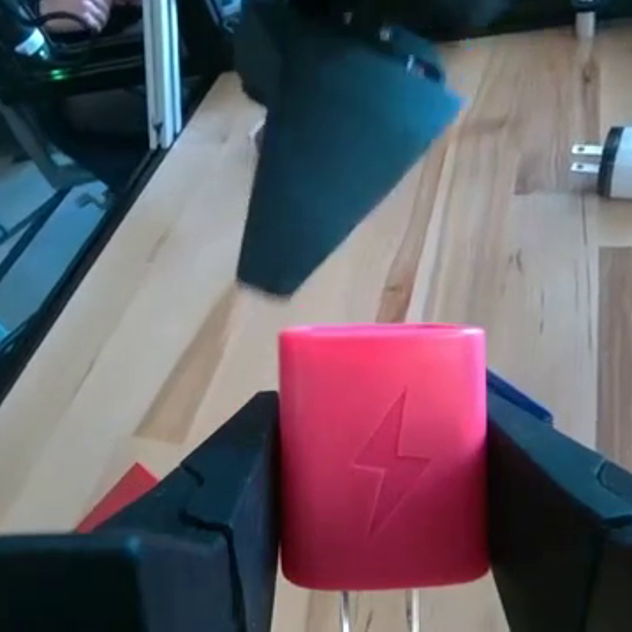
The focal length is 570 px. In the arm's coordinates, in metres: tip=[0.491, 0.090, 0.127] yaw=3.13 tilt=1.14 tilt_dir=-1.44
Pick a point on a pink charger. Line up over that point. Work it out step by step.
Pink charger: at (382, 451)
Spot straight below the gripper: (384, 412)
Error right in the image ≈ 0.003 m
Error up in the image ≈ -0.019 m
Image right, in the arm's axes = (cos(yaw), sin(yaw)) = (cos(3.13), sin(3.13)) = (-1.000, 0.012)
Image up, in the arm's axes = (-sin(yaw), cos(yaw)) = (-0.012, -1.000)
Move = error right × image right + error up × image up = 0.003 × (-1.000, 0.012) + (-0.019) × (-0.012, -1.000) = (-0.003, 0.019) m
Target = tip + move = (0.491, 0.090) + (-0.003, 0.019) = (0.488, 0.109) m
Length of the move = √((-0.003)² + 0.019²) = 0.019 m
Lined up to begin with (within 0.02 m)? 0.019 < 0.02, so yes
